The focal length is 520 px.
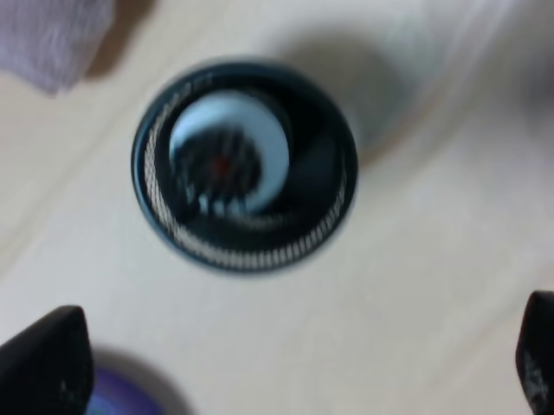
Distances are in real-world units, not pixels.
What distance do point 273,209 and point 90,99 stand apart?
0.12m

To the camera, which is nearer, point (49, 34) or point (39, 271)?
point (49, 34)

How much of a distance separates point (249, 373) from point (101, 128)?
0.578 feet

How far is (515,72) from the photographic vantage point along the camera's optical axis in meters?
0.29

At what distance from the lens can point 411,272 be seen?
315mm

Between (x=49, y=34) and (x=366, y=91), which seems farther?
(x=366, y=91)

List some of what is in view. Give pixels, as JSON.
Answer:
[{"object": "cup", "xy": [244, 165]}]

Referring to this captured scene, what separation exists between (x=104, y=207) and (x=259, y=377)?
0.470ft

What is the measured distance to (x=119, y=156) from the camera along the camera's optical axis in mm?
309

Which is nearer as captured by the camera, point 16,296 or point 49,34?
point 49,34

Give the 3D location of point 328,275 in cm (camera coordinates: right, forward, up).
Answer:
(3.2, 31.9, -4.3)

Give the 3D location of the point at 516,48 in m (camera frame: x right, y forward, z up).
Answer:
(0.128, 0.283, 0.083)

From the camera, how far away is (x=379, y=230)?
0.31 meters

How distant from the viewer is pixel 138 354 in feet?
1.11

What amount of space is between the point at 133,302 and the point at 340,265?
0.428 ft

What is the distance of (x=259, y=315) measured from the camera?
32.7cm

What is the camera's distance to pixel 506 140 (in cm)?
29.5

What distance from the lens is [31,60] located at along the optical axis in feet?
0.78
